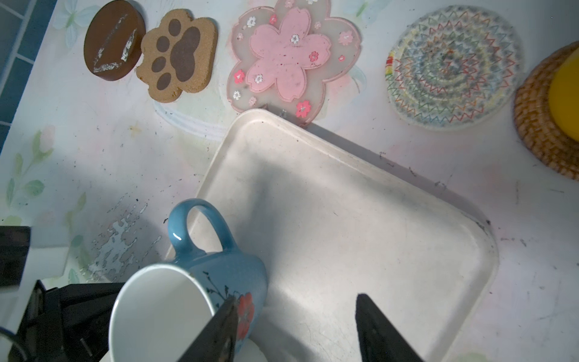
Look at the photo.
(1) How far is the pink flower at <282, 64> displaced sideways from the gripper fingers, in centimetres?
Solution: 1.0 centimetres to the left.
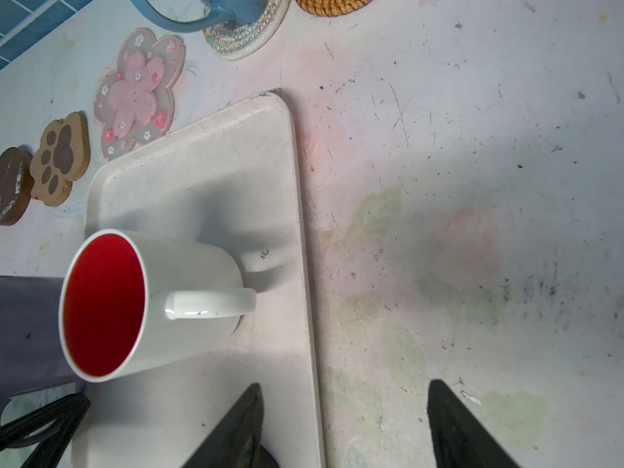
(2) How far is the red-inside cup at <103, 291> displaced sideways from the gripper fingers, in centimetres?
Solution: 16.6 centimetres to the left.
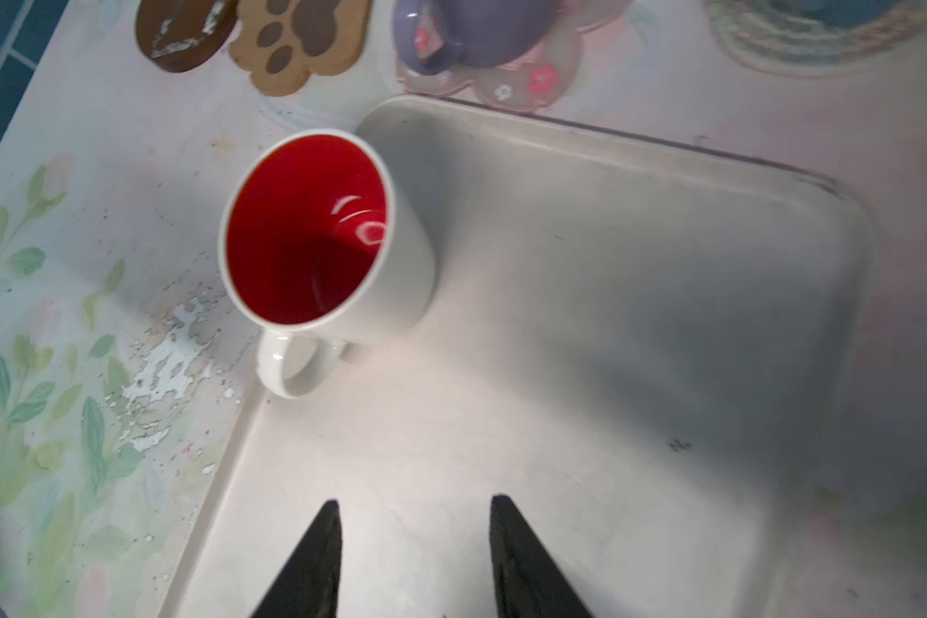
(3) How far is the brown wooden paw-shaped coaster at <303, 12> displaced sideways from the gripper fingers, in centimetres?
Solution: 8.0 centimetres to the left.
